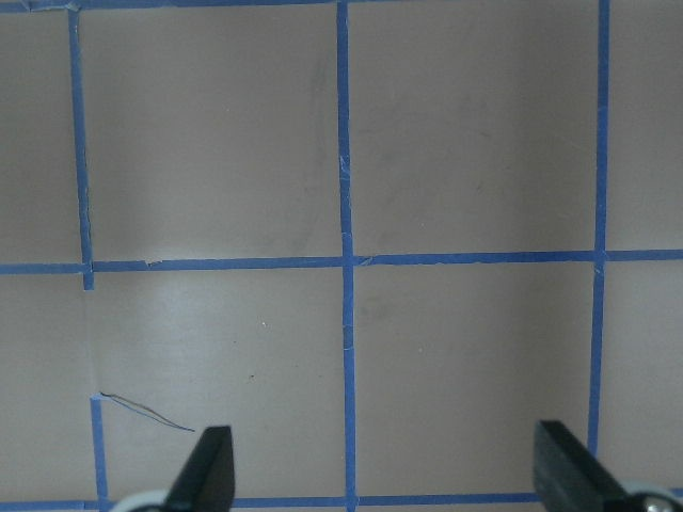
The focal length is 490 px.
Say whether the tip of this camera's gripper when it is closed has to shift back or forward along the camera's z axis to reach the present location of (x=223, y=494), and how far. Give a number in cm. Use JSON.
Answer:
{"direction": "back", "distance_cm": 2.6}

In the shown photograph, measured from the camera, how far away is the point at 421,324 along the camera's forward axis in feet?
1.55

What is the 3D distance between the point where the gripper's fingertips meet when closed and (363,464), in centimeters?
35.8

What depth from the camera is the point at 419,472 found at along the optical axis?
487mm

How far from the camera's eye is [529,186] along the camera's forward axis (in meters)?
0.46

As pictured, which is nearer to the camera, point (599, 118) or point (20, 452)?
point (599, 118)

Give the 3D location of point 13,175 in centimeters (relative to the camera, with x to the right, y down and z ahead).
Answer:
(-31.1, -7.2, 45.7)

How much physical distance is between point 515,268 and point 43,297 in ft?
1.48

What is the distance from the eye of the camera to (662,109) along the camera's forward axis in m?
0.45

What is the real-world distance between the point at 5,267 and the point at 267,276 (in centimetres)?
24.8

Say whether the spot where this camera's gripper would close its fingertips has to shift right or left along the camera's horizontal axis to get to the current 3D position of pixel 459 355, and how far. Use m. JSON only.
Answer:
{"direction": "right", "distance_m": 0.097}

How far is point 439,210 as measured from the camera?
46.2 centimetres

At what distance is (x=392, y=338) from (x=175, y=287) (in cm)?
21.2

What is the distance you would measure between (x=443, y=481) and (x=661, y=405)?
0.23 metres

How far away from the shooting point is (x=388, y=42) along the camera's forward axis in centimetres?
44.7

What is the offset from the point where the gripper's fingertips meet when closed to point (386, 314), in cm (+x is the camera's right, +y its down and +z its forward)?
(2.6, -0.1, 31.1)

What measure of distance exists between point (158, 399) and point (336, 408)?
0.568ft

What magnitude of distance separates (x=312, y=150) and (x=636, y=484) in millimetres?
459

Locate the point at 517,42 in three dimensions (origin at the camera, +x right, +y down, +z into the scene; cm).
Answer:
(15.4, -19.1, 44.7)

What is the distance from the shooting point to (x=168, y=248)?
46.4 cm

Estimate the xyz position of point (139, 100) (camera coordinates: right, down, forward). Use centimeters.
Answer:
(-19.1, -13.9, 45.1)

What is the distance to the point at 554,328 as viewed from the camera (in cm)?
47.3

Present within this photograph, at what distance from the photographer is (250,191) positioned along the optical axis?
459mm
